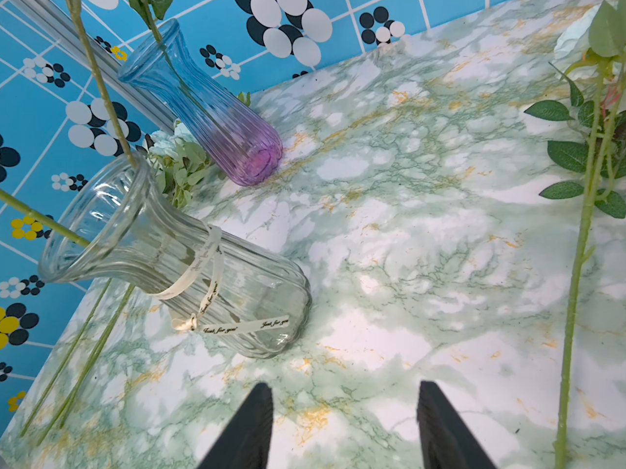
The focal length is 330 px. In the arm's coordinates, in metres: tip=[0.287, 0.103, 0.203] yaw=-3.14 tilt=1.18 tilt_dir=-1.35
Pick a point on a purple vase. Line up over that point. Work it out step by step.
Purple vase: pixel (241, 142)
Where the gripper would land: (463, 454)
Gap right in the image ≈ -0.223 m
Gap up in the image ≈ 0.352 m
Image right, in the arm's axes = (cos(yaw), sin(yaw)) = (cos(-3.14), sin(-3.14)) = (-1.000, -0.002)
Image up, in the arm's axes = (-sin(yaw), cos(yaw)) = (0.002, -1.000)
Move = gap right · image right + gap up · image up = -0.223 · (-1.000, -0.002) + 0.352 · (0.002, -1.000) = (0.224, -0.352) m
Goal = tip + move = (0.287, 0.103) + (0.224, -0.352) = (0.511, -0.249) m
Distance to move = √(0.224² + (-0.352)²) = 0.417 m
Lined up before the move (within 0.02 m)? 0.417 ≥ 0.02, so no
